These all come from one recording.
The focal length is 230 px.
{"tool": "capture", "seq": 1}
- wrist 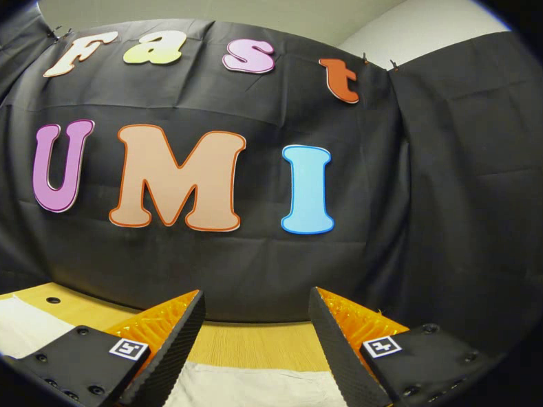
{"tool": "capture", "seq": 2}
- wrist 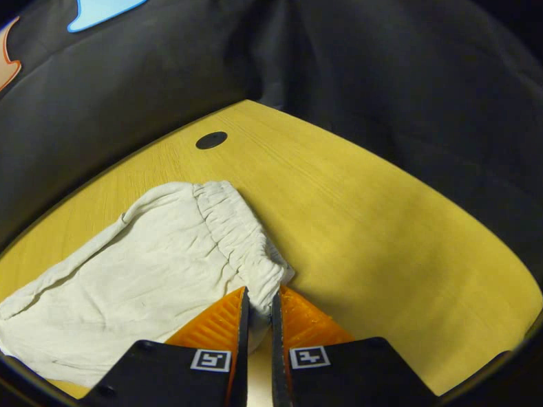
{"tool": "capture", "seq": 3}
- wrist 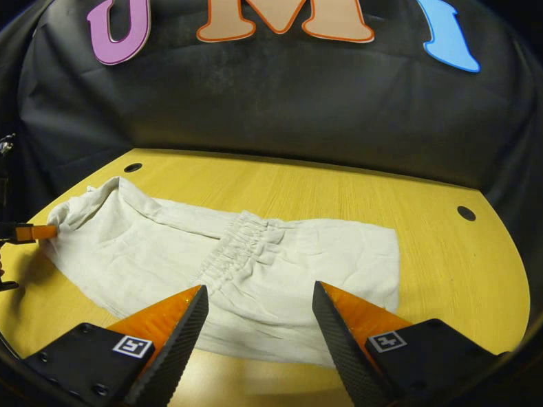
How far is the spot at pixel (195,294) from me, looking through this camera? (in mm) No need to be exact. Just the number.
126
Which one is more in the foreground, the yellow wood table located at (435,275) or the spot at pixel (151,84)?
yellow wood table located at (435,275)
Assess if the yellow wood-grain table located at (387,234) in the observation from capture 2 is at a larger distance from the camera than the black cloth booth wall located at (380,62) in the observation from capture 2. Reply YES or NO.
NO
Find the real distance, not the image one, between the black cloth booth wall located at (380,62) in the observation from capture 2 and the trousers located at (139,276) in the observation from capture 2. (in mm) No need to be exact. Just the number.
598
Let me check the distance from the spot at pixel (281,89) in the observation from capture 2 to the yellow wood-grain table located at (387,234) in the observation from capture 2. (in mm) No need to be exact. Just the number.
481
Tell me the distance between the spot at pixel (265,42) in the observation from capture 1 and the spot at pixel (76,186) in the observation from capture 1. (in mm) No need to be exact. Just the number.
926
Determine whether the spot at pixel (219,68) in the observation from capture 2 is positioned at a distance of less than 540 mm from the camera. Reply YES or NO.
YES
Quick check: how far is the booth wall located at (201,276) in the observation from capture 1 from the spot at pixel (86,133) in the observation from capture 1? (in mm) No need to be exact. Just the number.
588
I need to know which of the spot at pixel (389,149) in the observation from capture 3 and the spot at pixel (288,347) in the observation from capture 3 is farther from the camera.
spot at pixel (389,149) in the observation from capture 3
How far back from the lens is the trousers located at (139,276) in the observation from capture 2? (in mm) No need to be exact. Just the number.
165
